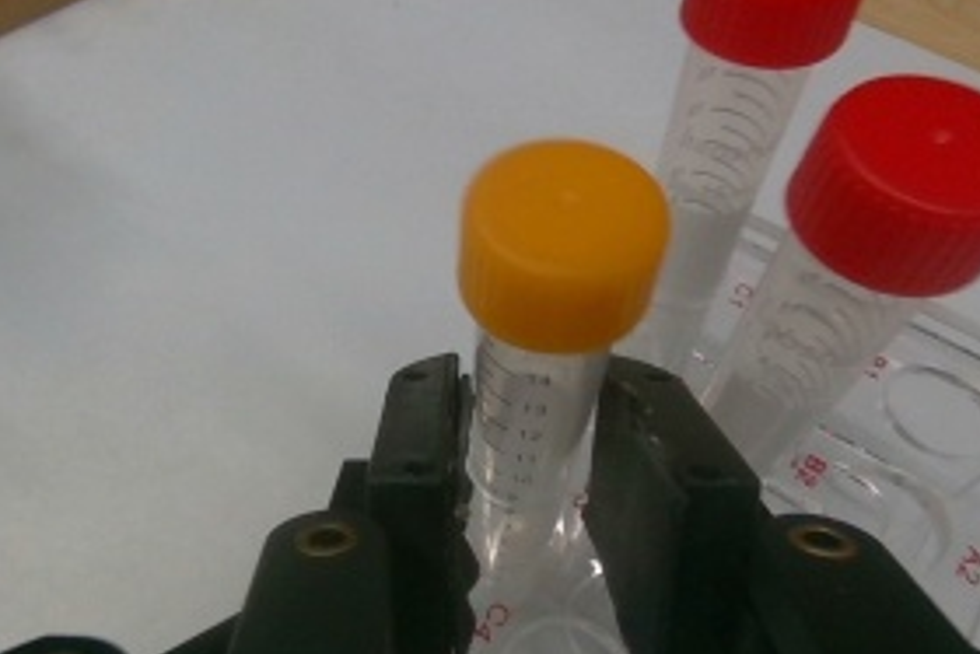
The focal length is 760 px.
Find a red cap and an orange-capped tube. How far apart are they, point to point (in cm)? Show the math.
Red cap: at (915, 190), depth: about 6.8 cm
Orange-capped tube: at (565, 204), depth: about 5.9 cm
Gap in the image plane: about 3.3 cm
Depth gap = 6.8 - 5.9 = 0.9 cm
Distance = sqrt(gap in the image plane^2 + depth gap^2) = sqrt(3.3^2 + 0.9^2) = 3.4 cm
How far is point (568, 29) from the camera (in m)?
0.299
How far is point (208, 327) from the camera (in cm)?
21.8
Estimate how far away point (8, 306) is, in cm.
22.3
